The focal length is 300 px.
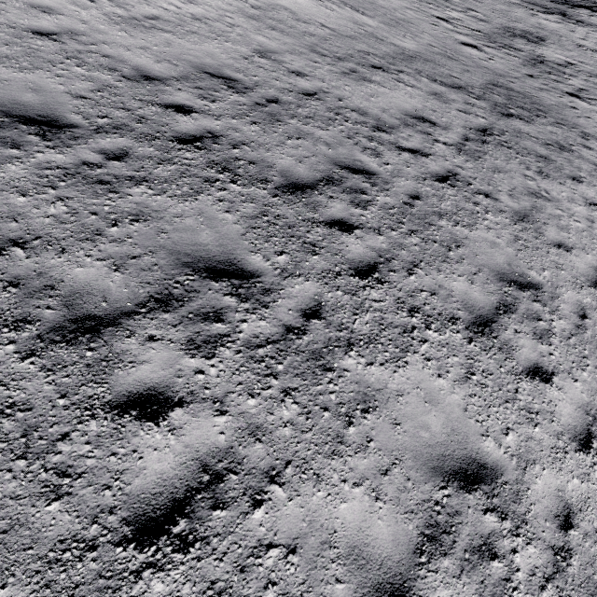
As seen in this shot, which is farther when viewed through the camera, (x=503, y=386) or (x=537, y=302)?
(x=537, y=302)

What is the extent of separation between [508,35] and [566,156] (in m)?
14.0

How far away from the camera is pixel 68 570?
238cm

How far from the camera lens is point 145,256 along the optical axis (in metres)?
4.05

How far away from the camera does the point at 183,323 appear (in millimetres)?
3701

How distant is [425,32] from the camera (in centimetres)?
1412

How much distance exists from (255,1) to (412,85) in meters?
6.17

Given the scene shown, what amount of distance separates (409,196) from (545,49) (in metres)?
21.7

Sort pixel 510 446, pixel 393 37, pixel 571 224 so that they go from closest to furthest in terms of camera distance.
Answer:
pixel 510 446, pixel 571 224, pixel 393 37

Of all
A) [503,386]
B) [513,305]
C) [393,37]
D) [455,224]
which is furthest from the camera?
[393,37]

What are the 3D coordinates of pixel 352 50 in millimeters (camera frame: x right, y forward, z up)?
(1870, 10406, 8634)

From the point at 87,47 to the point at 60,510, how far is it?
27.8 feet

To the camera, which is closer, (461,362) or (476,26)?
(461,362)

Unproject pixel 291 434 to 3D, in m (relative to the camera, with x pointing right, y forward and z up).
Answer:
(-0.08, 3.35, -1.52)

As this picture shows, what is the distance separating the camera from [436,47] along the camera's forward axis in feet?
43.6

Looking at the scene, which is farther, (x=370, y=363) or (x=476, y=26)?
(x=476, y=26)

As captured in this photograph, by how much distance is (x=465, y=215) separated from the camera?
670 cm

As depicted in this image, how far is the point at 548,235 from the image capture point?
23.8ft

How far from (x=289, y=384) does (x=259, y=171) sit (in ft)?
13.4

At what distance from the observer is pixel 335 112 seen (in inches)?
304

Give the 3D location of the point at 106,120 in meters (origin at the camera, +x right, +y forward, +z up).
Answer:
(-3.40, 5.30, 3.16)

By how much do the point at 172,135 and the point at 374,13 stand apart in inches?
544

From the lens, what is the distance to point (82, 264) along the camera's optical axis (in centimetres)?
376
